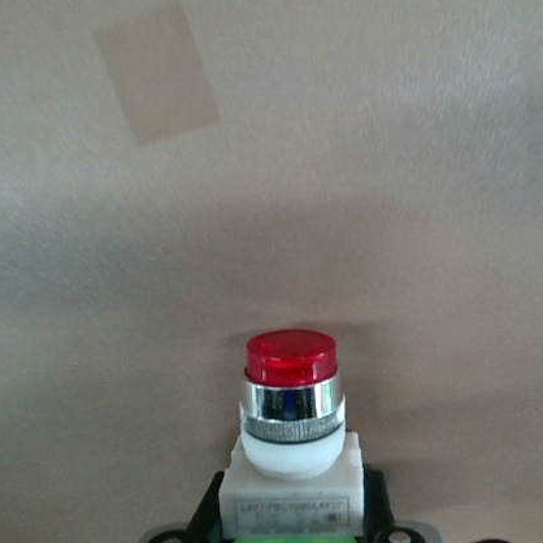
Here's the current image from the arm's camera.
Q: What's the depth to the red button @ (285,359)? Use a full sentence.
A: Relative to the camera, the red button @ (285,359) sits at a depth of 12 centimeters.
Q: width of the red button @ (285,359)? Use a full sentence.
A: The real width of the red button @ (285,359) is roughly 2 centimeters.
